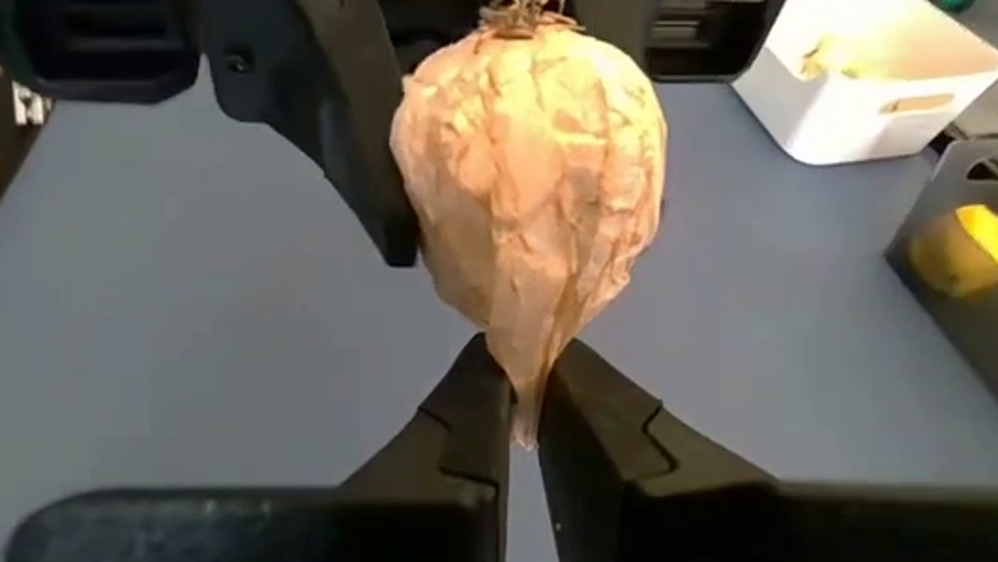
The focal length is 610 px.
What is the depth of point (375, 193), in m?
0.089
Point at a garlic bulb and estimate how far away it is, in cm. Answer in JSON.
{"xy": [530, 122], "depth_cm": 7.4}
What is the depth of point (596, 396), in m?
0.079
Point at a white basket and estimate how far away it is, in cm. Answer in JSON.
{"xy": [843, 120], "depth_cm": 45.0}
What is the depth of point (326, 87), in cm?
9.6
